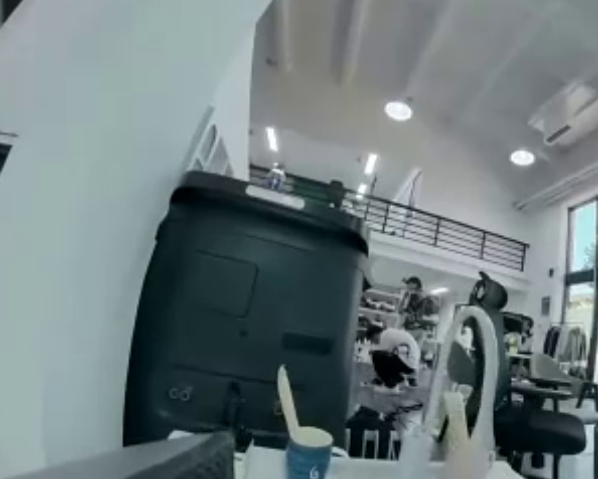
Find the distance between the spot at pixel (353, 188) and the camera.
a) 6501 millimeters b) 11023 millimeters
a
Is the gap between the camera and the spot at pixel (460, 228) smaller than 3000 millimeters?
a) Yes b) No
b
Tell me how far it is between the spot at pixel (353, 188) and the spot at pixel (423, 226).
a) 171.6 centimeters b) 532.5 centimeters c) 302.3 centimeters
a
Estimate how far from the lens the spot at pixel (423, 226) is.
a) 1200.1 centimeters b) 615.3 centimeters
b
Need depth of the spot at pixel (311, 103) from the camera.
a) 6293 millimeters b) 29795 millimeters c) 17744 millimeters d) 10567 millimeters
a
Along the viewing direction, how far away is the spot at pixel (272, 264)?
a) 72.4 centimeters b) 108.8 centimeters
a
